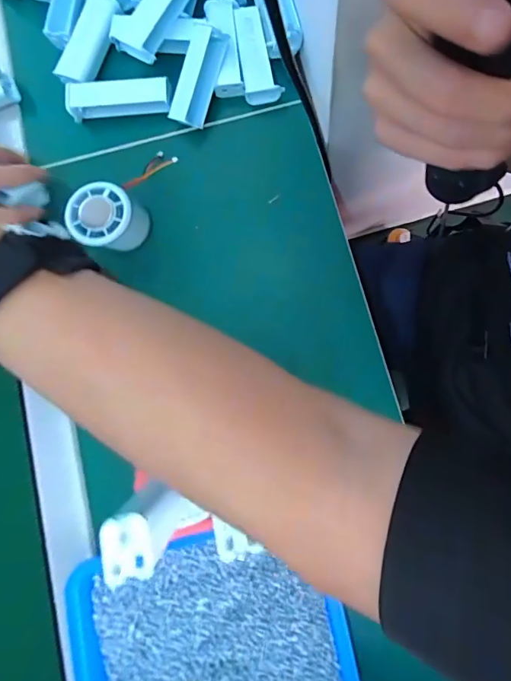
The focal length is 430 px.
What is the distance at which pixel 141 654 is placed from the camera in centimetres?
47.1

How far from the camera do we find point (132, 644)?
1.535 ft

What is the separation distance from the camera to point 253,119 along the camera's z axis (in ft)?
1.395

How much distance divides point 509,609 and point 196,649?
1.199 feet

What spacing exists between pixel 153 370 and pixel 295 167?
1.121ft

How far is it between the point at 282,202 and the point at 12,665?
1055 mm

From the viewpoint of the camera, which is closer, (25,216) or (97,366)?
(97,366)

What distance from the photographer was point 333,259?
484mm

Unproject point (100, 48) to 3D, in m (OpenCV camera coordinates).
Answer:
(-0.167, -0.318, 0.421)

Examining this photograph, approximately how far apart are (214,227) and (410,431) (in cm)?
35.5

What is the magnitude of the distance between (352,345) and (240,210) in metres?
0.198

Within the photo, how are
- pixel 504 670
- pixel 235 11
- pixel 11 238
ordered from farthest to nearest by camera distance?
pixel 235 11
pixel 11 238
pixel 504 670

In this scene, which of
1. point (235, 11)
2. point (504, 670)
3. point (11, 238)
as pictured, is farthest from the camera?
point (235, 11)

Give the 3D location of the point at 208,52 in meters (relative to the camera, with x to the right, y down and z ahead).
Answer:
(-0.050, -0.297, 0.387)

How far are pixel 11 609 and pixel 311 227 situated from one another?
108.6cm

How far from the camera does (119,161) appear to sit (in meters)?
0.449

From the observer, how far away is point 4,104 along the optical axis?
0.452 m

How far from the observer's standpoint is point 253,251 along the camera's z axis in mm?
490

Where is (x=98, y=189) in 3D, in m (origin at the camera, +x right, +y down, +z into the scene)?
(-0.140, -0.146, 0.391)

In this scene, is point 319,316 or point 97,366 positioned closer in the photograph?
point 97,366

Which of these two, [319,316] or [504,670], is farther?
[319,316]

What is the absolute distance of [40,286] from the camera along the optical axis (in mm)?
201

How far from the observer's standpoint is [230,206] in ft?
1.557
